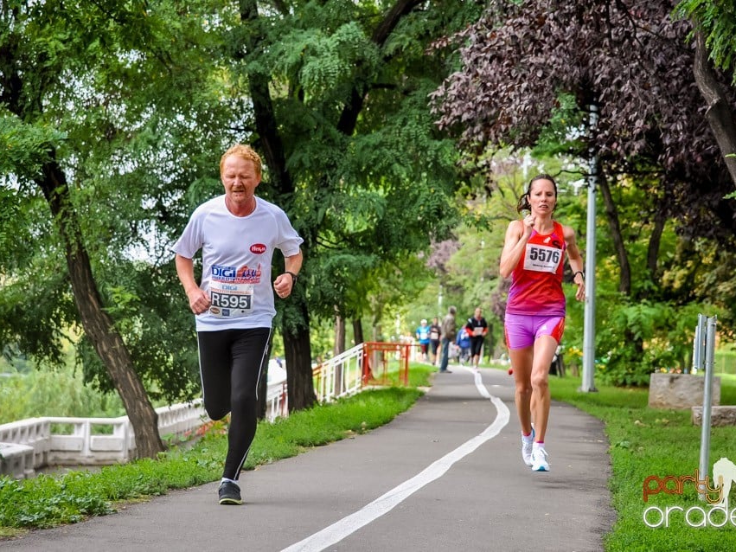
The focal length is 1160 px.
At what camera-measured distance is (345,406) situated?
17.1m

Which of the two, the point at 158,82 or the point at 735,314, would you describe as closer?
the point at 158,82

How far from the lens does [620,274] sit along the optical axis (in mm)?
31796

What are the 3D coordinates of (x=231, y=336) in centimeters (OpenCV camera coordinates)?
(-83, 37, 709)

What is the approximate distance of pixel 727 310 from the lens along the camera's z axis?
82.2 ft

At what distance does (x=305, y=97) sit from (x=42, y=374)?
18.8 m

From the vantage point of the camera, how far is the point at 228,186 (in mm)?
7047

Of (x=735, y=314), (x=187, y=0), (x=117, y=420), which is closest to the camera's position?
(x=187, y=0)

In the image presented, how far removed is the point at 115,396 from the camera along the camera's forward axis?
122 ft

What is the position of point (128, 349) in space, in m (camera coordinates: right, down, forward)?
(-4.18, 1.29, 20.32)

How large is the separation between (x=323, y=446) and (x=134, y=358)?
31.8ft

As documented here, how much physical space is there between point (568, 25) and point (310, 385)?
1042cm

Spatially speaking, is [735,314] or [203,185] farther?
[735,314]

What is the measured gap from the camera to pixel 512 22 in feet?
42.4

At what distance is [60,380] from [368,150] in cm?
2140

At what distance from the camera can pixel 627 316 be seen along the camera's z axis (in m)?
26.1

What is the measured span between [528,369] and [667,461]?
216 centimetres

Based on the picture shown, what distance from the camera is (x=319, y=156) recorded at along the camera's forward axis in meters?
18.9

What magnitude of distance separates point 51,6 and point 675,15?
8.00 meters

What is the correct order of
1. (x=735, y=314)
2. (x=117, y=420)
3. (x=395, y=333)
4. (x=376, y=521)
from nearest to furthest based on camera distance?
(x=376, y=521)
(x=735, y=314)
(x=117, y=420)
(x=395, y=333)

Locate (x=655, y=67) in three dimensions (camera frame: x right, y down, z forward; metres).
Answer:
(3.19, -2.31, 12.89)

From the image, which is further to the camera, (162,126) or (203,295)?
(162,126)

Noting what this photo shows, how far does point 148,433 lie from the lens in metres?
18.2
